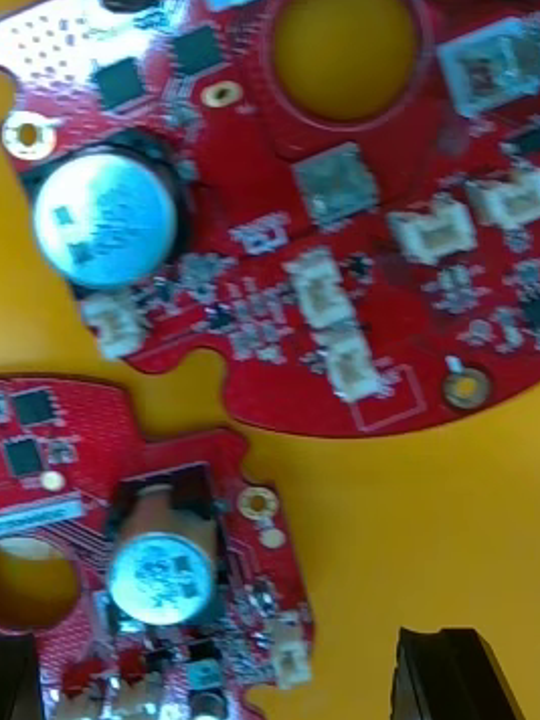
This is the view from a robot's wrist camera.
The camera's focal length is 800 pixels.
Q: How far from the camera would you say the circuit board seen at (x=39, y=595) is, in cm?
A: 14.3 centimeters
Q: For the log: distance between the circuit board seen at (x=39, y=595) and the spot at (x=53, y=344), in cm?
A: 4.9 centimeters
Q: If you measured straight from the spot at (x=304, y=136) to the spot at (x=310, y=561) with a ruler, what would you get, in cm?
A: 8.0 centimeters
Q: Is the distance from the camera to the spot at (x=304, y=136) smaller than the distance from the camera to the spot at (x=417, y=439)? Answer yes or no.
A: yes
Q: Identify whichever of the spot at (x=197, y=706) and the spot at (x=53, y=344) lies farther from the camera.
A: the spot at (x=197, y=706)
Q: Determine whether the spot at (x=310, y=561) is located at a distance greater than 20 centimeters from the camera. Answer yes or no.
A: no
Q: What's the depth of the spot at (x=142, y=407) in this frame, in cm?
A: 12.8 centimeters
